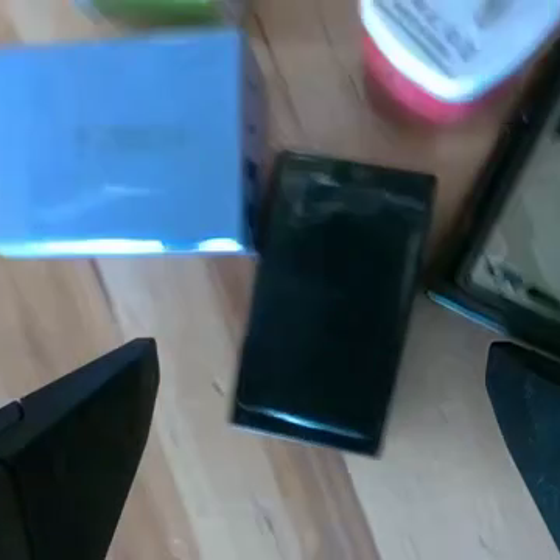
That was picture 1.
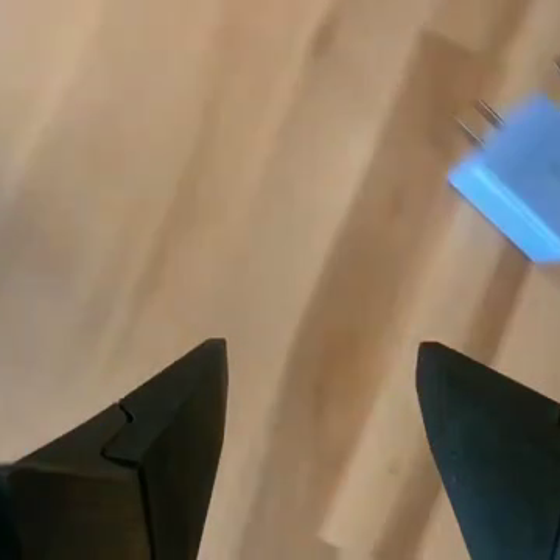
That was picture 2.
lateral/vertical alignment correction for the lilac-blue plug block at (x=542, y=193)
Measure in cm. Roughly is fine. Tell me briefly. Correction is 10 cm to the right and 2 cm up.
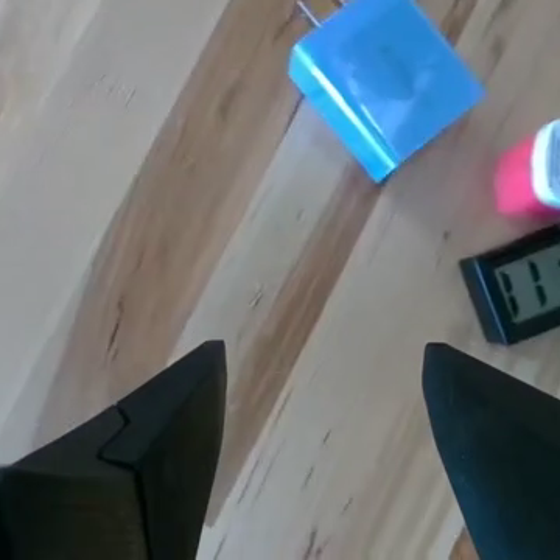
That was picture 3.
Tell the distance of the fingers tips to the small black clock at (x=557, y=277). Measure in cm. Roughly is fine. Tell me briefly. The fingertips are 13 cm from the small black clock at (x=557, y=277).
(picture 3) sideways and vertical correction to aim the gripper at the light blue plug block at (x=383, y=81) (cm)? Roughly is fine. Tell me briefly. 3 cm to the right and 6 cm up should do it.
